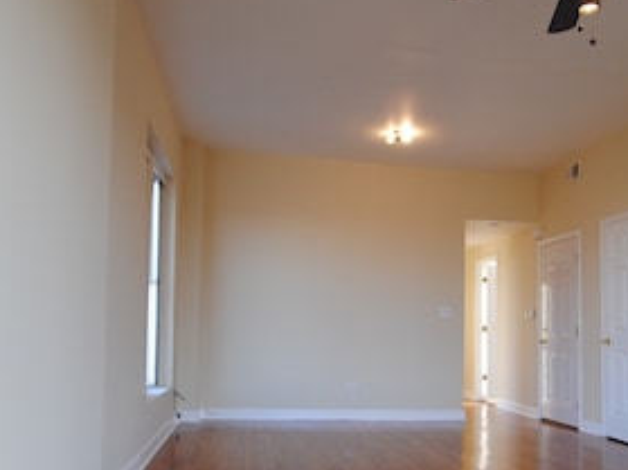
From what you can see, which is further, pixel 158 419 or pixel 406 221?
pixel 406 221

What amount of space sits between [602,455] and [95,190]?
4235 millimetres

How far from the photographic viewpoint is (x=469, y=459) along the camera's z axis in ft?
13.5

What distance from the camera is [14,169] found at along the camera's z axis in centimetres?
161

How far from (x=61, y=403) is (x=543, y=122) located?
15.1 ft

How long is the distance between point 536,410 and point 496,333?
1.48 meters

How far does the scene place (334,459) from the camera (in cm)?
409

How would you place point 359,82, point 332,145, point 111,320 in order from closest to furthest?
point 111,320 < point 359,82 < point 332,145

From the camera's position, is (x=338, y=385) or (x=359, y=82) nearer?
(x=359, y=82)

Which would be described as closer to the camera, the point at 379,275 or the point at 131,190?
the point at 131,190

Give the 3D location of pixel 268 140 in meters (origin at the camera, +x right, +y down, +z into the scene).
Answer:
(-0.43, -0.91, 5.96)

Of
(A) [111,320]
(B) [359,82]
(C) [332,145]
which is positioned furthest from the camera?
(C) [332,145]

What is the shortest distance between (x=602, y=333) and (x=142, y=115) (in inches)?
177

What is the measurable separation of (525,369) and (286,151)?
12.8 ft

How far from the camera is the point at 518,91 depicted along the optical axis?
452 cm

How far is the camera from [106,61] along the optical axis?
105 inches

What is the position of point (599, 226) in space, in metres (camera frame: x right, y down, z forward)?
(2.83, -0.07, 5.44)

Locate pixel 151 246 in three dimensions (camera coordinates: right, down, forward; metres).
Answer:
(-1.27, 0.12, 4.64)

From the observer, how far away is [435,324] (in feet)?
20.6

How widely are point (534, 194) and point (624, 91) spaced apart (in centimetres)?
229

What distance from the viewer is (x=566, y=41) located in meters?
3.76

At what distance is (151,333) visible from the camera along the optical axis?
4915mm

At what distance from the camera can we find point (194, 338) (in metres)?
5.89
